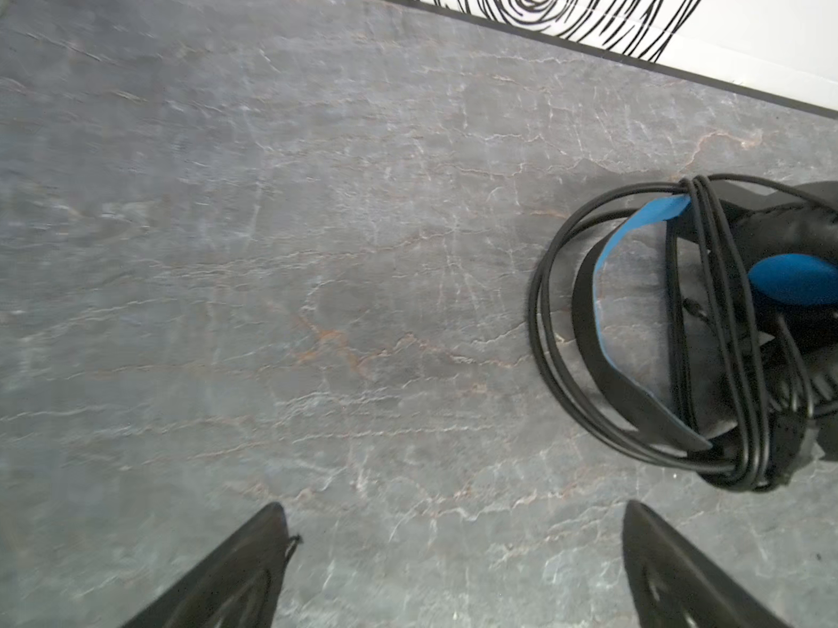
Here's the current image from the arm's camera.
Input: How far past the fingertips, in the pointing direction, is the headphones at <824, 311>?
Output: 5.2 in
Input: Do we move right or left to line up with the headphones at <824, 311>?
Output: Right
